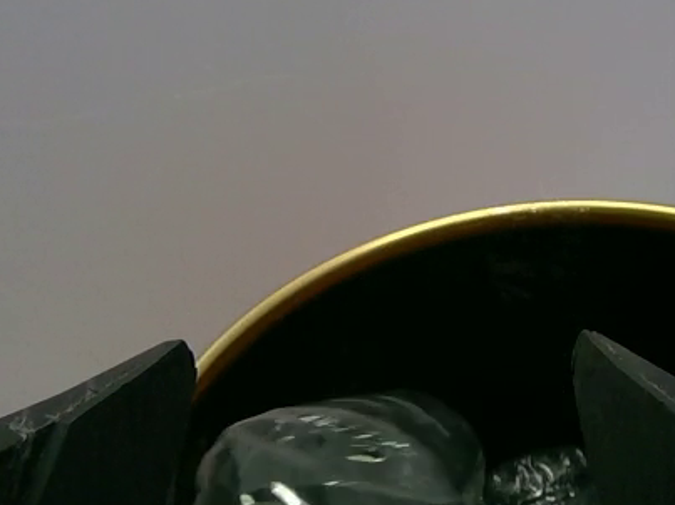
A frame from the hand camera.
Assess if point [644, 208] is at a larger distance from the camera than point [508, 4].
No.

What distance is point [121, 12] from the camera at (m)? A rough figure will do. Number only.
0.35

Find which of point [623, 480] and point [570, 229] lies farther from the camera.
point [570, 229]

